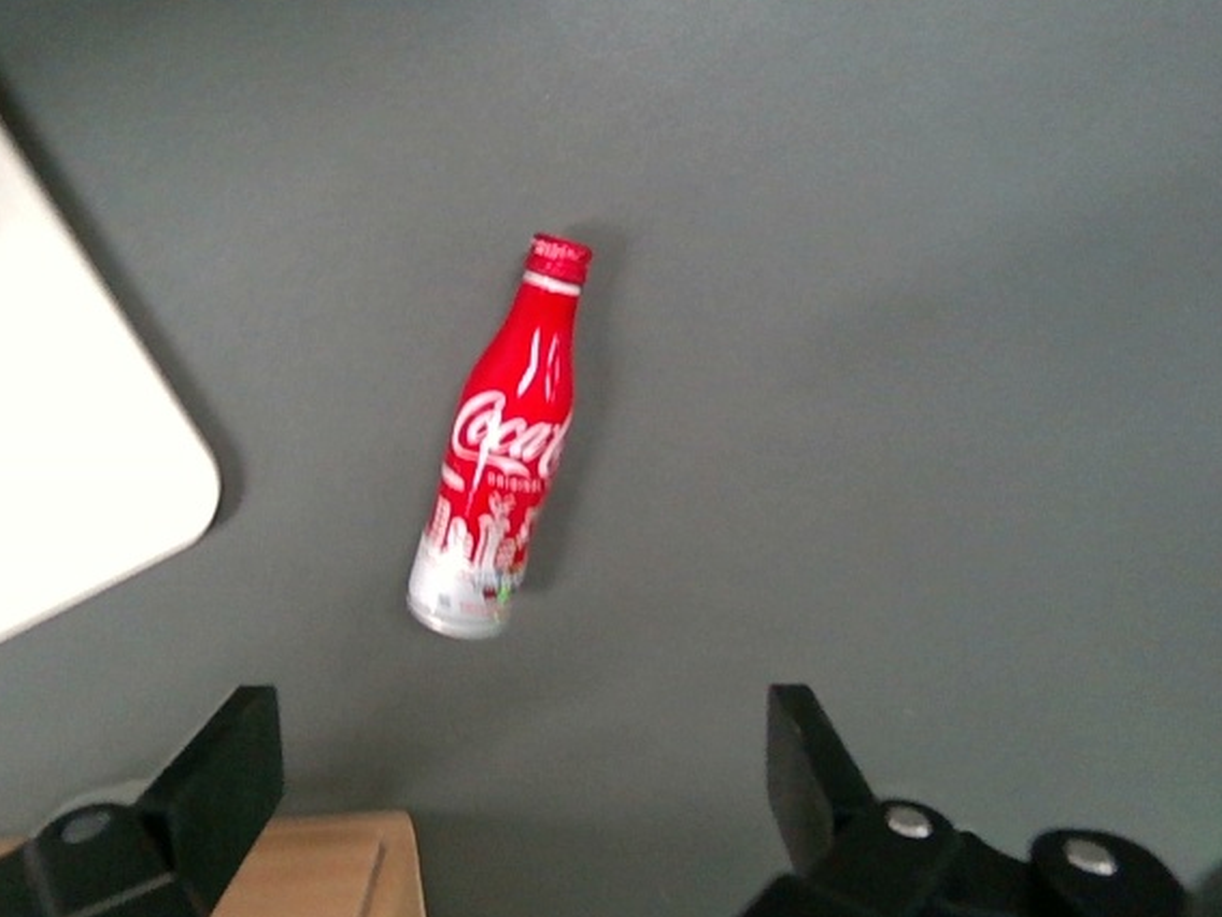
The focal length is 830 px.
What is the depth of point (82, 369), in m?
0.395
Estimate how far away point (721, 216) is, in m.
0.393
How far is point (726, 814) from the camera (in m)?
0.472
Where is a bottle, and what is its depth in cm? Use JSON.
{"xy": [495, 442], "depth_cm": 35.7}
